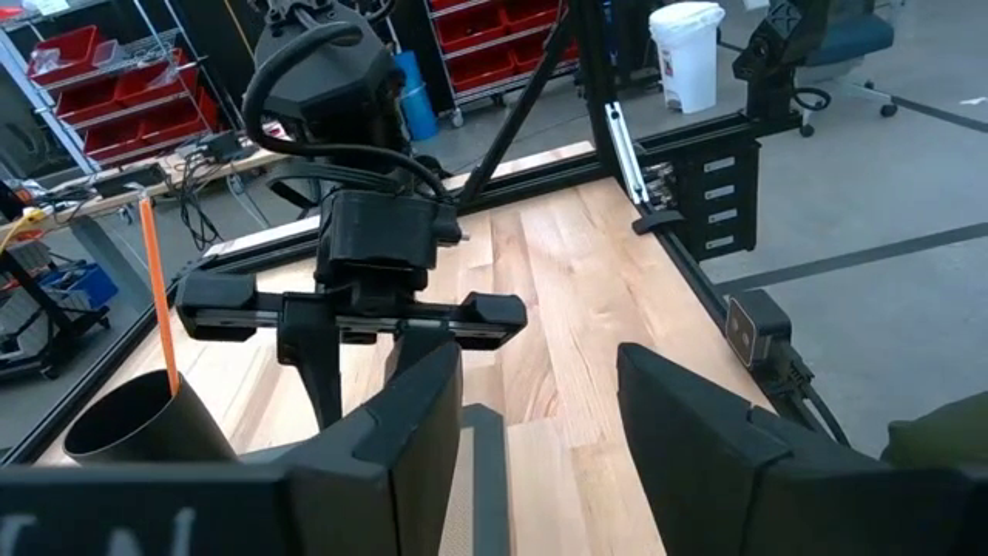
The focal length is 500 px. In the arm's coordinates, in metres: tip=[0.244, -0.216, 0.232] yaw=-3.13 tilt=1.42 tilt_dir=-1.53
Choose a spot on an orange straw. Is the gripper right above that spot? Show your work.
Orange straw: pixel (156, 275)
Going straight down, the gripper lands: below the picture
Offset right in the picture ≈ -0.239 m
Offset up in the picture ≈ 0.192 m
Picture right, in the arm's axes = (cos(yaw), sin(yaw)) = (cos(-3.13), sin(-3.13)) = (-1.000, -0.012)
Picture up, in the arm's axes = (-sin(yaw), cos(yaw)) = (0.012, -1.000)
Move = offset right × picture right + offset up × picture up = -0.239 × (-1.000, -0.012) + 0.192 × (0.012, -1.000) = (0.241, -0.189) m
Target = tip + move = (0.244, -0.216) + (0.241, -0.189) = (0.485, -0.405) m
Distance to move = √(0.241² + (-0.189)²) = 0.306 m
Lined up (within 0.02 m)? 0.306 ≥ 0.02, so no
